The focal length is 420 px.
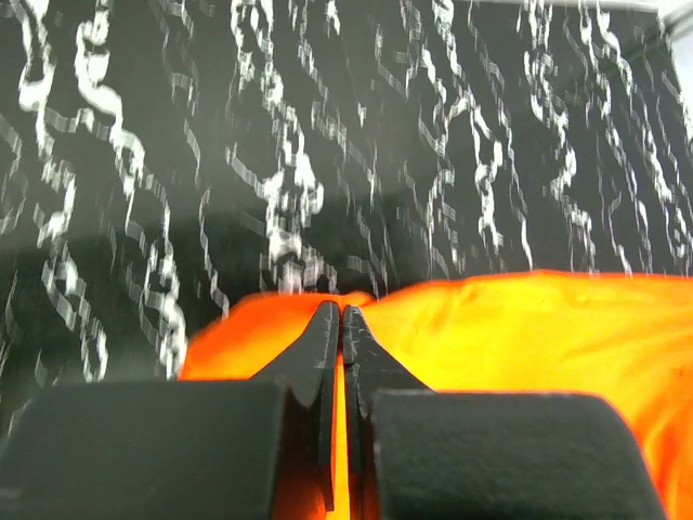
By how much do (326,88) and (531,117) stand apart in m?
0.245

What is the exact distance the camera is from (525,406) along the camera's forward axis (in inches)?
1.29

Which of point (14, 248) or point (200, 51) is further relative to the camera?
point (200, 51)

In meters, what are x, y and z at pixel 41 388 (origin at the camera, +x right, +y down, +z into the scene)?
(-0.208, 0.085, 0.284)

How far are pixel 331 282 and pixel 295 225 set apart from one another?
5.8cm

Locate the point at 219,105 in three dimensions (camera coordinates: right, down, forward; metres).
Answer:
(-0.109, -0.134, 0.355)

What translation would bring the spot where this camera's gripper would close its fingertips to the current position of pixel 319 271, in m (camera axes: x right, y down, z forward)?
(-0.022, -0.013, 0.216)

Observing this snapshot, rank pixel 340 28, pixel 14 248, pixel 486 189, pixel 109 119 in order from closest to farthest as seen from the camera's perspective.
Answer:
pixel 14 248 < pixel 109 119 < pixel 340 28 < pixel 486 189

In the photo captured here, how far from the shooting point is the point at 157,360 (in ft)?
1.021

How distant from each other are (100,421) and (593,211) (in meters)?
0.560

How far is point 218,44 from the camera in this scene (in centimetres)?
36.2

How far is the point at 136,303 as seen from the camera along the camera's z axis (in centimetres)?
31.2

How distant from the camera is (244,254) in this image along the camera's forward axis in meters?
0.345

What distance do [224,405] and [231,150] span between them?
0.349 m

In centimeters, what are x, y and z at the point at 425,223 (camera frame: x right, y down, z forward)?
(7.4, -3.9, 40.9)

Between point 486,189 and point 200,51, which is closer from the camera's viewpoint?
point 200,51

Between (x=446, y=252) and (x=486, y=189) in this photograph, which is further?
(x=486, y=189)

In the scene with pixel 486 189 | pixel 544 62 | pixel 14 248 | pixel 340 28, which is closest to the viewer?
pixel 14 248

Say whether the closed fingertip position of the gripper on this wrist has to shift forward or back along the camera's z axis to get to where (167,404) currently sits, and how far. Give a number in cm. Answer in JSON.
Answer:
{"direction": "back", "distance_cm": 11.7}

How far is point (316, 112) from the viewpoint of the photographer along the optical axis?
1.266ft

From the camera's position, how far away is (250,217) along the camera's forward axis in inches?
13.82

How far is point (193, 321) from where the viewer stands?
324 mm

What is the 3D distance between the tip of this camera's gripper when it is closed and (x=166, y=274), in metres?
0.221

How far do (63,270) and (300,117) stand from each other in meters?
0.226

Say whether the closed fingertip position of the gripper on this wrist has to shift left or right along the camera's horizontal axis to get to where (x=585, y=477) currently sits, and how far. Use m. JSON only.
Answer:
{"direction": "right", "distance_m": 0.019}

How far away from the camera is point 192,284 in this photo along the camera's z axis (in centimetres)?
32.7

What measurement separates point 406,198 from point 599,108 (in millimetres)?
313
